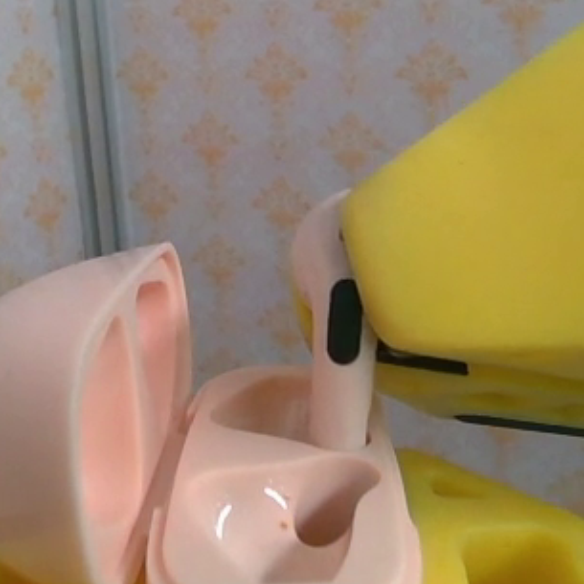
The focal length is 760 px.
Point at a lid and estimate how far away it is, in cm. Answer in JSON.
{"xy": [66, 381], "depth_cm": 5.2}
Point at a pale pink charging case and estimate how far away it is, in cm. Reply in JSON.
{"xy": [274, 544], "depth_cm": 5.9}
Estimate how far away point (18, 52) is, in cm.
68.2
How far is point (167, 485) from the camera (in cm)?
6.6
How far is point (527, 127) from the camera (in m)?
0.06
